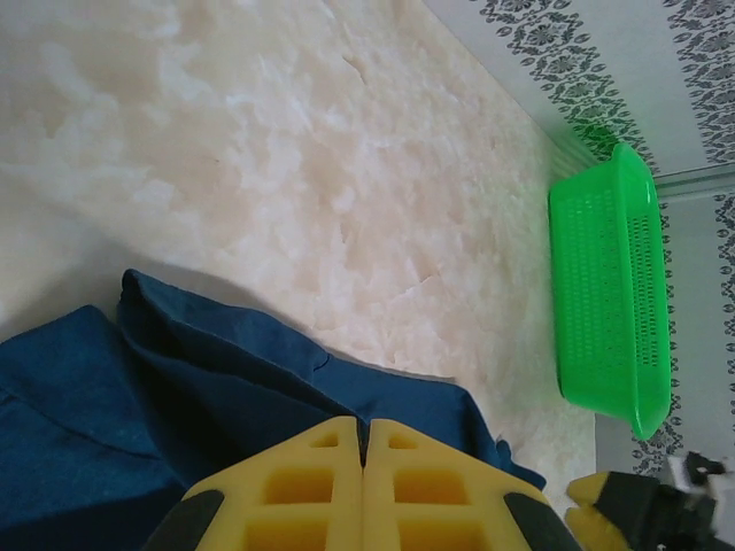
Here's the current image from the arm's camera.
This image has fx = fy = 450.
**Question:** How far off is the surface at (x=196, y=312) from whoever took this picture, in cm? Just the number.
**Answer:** 22.0

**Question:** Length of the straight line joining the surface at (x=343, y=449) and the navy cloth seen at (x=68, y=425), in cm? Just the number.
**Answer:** 15.5

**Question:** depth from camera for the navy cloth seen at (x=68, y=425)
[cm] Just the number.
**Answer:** 17.9

